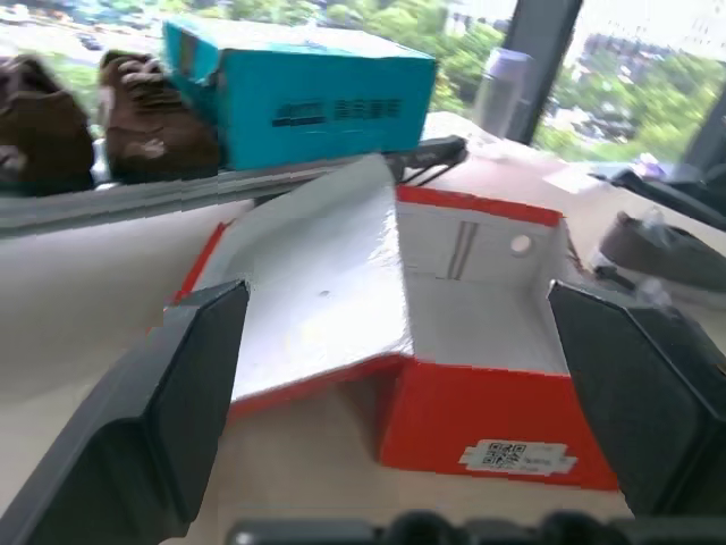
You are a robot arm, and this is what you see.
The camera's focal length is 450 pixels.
Seen from the camera, the small white label at (x=518, y=458) lies at a depth of 243 millimetres.
The range from the camera to pixel (x=42, y=106) is 283 millimetres.
Looking through the camera, pixel (x=107, y=436) is about 60 millimetres away.
Checking pixel (x=575, y=318) against pixel (x=520, y=348), the farther from the camera turns out to be pixel (x=520, y=348).
The depth of pixel (x=270, y=118) is 359 millimetres.
The camera depth at pixel (x=301, y=242) is 342 millimetres.
